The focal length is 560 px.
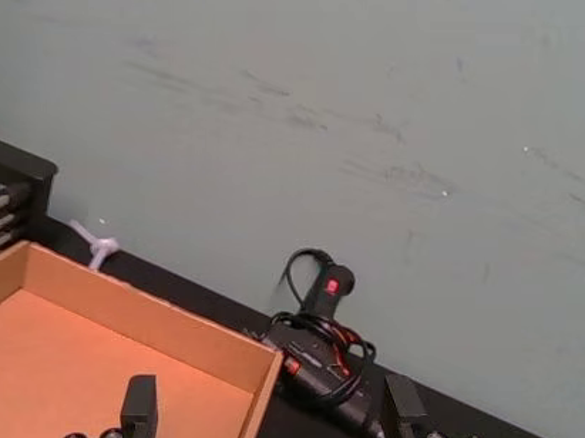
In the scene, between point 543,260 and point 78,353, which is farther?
point 543,260

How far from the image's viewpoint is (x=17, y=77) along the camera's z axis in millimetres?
475

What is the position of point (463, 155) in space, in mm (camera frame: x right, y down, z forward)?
(121, -45, 411)

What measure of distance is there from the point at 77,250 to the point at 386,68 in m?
0.293

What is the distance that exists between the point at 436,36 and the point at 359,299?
0.210m

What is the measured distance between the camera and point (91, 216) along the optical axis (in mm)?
502

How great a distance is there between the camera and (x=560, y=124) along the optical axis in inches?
15.36

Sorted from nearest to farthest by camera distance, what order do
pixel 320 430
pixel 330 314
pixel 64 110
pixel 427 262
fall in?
pixel 320 430 < pixel 330 314 < pixel 427 262 < pixel 64 110

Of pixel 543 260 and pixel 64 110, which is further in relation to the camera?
pixel 64 110

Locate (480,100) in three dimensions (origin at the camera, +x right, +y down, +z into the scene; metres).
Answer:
(0.129, -0.082, 0.397)

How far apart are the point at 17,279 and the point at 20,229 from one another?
37 mm

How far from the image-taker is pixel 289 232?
0.461 metres

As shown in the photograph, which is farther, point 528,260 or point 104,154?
point 104,154

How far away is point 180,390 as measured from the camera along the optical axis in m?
0.366

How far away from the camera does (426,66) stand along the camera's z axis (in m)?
0.397

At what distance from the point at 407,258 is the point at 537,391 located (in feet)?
0.489

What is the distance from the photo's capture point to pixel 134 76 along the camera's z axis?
45.0cm

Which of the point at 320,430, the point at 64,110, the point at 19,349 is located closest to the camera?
the point at 19,349

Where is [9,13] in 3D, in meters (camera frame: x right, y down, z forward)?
(-0.240, -0.175, 0.458)

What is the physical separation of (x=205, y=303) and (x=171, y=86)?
0.180 meters

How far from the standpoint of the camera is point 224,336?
0.379 m

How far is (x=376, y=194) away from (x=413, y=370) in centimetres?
15.5

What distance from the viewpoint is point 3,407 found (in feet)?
0.997
